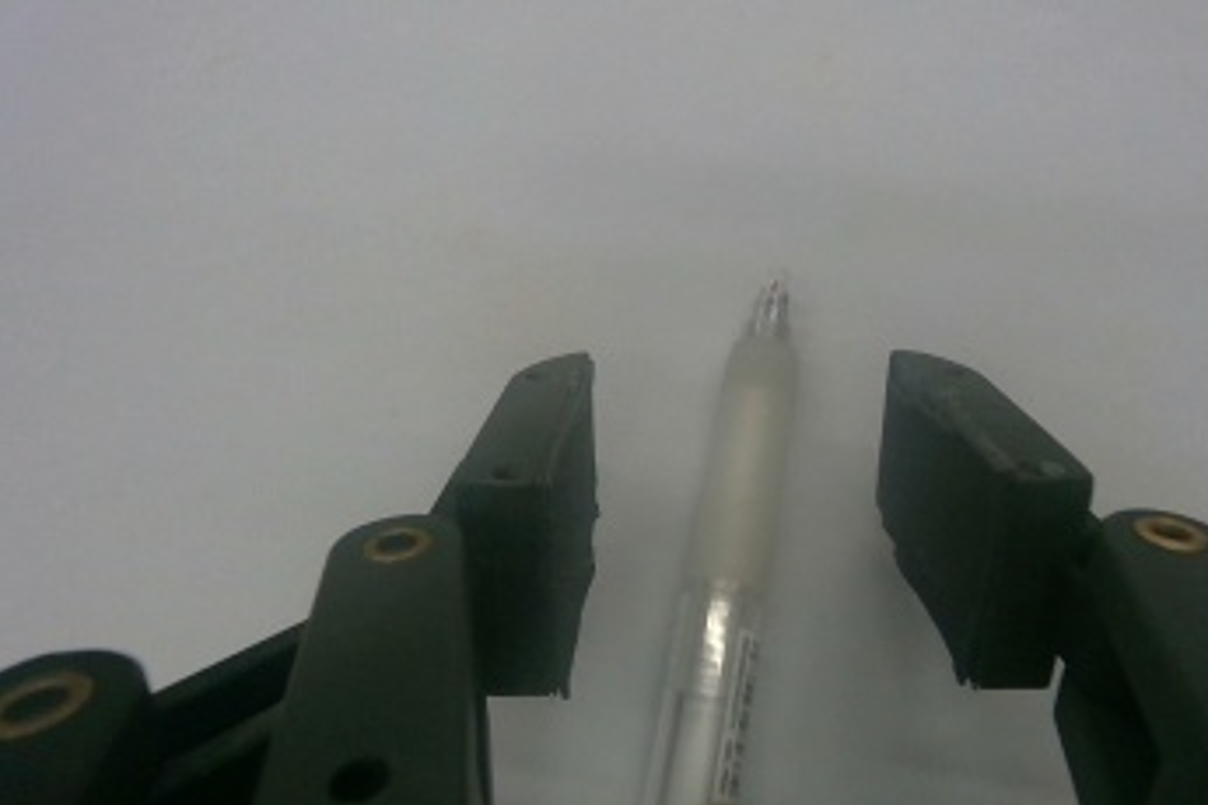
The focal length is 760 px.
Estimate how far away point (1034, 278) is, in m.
0.135
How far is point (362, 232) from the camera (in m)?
0.152
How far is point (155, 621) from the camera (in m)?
0.118
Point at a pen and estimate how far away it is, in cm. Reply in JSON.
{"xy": [688, 799], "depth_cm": 9.2}
